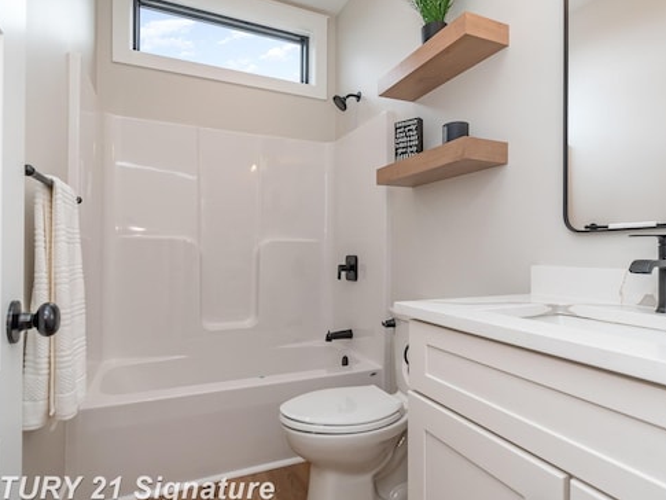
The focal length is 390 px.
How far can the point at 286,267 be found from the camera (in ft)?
8.78

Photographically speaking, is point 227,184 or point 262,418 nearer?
point 262,418

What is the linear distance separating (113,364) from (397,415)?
5.34 feet

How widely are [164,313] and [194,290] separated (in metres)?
0.22

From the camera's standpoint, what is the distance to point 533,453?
0.70m

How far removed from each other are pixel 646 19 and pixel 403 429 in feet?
4.78

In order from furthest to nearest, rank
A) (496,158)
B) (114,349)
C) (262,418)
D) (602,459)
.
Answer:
(114,349)
(262,418)
(496,158)
(602,459)

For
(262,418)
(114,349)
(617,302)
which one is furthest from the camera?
(114,349)

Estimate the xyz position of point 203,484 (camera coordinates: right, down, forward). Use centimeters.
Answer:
(-59, 107, 179)

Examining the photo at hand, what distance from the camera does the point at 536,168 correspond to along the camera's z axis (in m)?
1.26

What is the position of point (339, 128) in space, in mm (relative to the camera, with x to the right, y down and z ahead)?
(49, -873, 2768)

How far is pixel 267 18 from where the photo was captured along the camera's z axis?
8.52ft

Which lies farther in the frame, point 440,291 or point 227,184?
point 227,184

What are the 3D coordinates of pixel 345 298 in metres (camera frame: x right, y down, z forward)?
(0.08, 0.32, 2.55)

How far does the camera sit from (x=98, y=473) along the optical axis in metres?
1.64

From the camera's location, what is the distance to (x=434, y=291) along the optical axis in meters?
1.76

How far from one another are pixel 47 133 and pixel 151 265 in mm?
1162

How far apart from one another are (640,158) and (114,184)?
2.45m

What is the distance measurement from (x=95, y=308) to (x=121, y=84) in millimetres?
1308

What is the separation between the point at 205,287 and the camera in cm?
249

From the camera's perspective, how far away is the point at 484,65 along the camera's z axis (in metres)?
1.46

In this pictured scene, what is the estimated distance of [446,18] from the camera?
5.41ft
